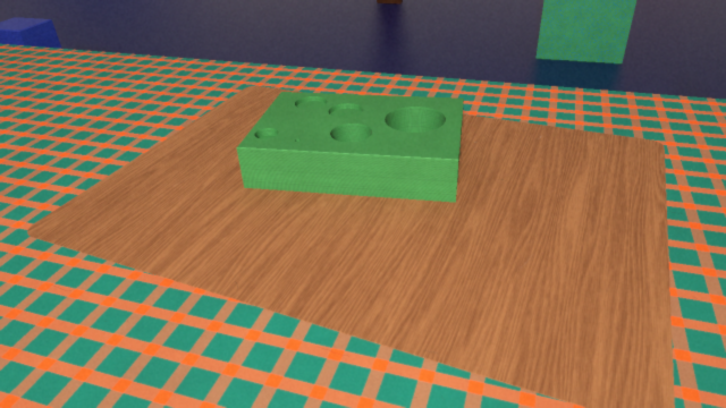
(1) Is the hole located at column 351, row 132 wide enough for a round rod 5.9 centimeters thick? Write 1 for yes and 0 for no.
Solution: 0
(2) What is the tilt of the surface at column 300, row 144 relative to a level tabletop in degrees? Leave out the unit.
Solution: 1
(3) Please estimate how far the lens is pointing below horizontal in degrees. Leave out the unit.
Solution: 34
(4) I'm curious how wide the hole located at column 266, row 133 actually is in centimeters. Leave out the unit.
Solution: 2.0
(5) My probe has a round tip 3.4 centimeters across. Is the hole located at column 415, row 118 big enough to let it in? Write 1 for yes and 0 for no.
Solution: 1
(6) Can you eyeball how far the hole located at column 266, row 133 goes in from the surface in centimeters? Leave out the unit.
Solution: 0.7
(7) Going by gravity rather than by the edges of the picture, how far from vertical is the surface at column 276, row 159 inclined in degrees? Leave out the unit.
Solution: 0
